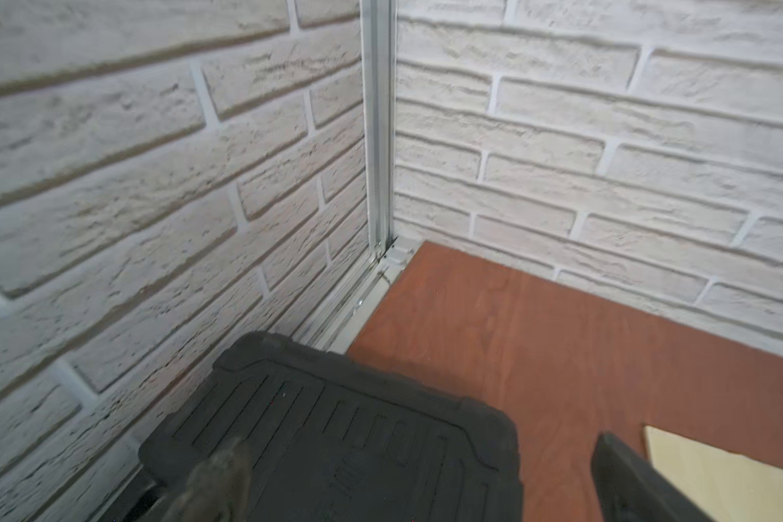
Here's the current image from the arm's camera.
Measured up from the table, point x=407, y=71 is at 25 cm.
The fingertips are 25 cm off the table.
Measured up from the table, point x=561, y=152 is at 18 cm.
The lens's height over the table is 35 cm.
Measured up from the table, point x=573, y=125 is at 22 cm.
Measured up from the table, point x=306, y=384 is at 8 cm.
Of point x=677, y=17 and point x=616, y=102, point x=677, y=17 is higher.
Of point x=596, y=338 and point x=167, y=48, point x=596, y=338 is lower.
